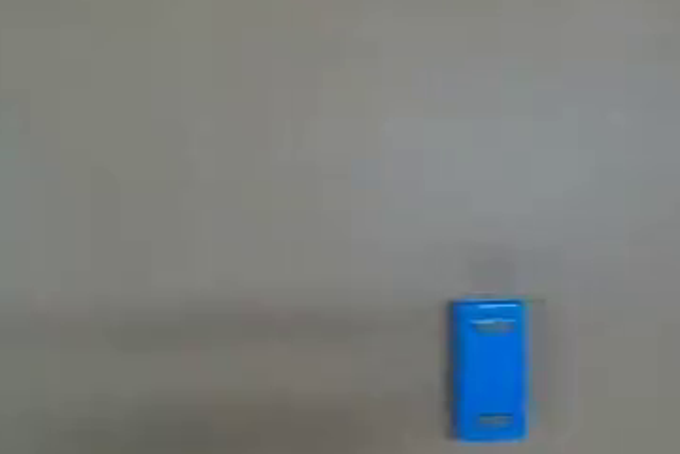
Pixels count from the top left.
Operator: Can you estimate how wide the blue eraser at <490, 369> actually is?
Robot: 5.8 cm
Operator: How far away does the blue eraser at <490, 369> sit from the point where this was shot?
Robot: 55.8 cm
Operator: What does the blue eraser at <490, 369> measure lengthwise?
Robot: 11.0 cm
